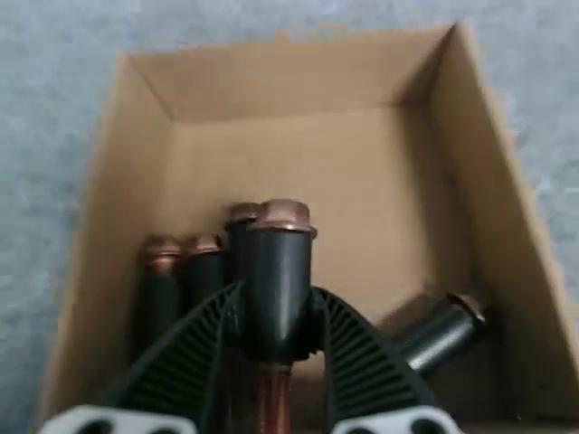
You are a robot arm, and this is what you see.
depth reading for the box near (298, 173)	208 millimetres.
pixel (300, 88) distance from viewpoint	205 millimetres.
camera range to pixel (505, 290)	151 millimetres.
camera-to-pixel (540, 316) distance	129 millimetres.
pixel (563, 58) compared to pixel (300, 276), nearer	Pixel (300, 276).
